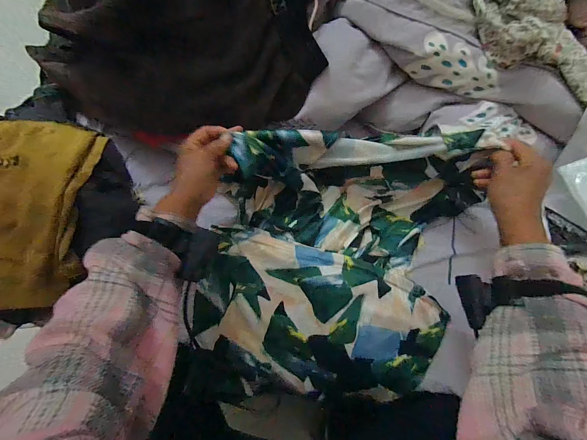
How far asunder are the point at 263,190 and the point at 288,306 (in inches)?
8.65

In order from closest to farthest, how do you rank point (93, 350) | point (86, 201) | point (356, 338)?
point (93, 350)
point (86, 201)
point (356, 338)

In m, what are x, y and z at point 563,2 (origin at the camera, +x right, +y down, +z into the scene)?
(0.449, -0.362, 0.458)

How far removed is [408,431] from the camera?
51.3cm

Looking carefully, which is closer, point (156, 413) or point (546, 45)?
point (156, 413)

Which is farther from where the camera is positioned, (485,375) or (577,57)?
(577,57)

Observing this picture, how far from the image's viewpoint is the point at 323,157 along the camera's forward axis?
468 millimetres

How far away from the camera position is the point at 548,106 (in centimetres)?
45.7

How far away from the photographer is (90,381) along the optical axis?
0.788 ft

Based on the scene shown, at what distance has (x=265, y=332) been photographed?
0.480 m

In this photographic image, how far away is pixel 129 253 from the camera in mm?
314

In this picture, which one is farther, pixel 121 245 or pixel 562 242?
pixel 562 242

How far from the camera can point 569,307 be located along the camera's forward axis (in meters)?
0.275

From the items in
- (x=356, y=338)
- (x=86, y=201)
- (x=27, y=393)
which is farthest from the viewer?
(x=356, y=338)

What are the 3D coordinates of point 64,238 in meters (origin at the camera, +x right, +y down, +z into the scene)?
(-0.339, 0.027, 0.407)

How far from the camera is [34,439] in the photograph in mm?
194

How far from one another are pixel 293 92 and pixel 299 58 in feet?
0.173

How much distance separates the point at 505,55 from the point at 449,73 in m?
0.075

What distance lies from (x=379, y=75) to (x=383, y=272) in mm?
350

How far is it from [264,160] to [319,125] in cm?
12.8

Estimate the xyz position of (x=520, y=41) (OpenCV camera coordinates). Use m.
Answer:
(0.327, -0.257, 0.397)

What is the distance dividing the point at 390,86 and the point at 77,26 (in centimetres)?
50.8

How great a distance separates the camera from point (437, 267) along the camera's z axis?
50.7 cm
